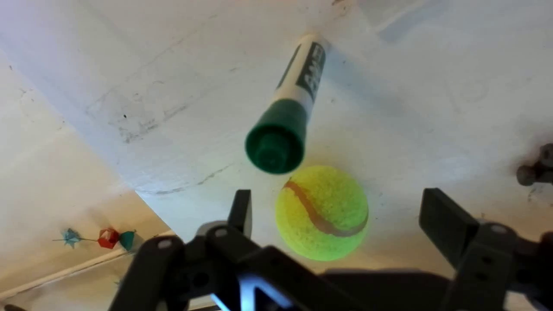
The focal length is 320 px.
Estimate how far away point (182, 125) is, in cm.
23.0
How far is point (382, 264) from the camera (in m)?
0.275
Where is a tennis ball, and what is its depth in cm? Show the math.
Pixel: (321, 206)
Edges: (321, 166), (321, 260)
Apparent size = 260 − 166 = 94 px
Actual size ≈ 5.9 cm
Distance from the camera = focal length × actual size / apparent size = 320 × 5.9 / 94 = 20.1 cm
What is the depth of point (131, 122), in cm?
23.7
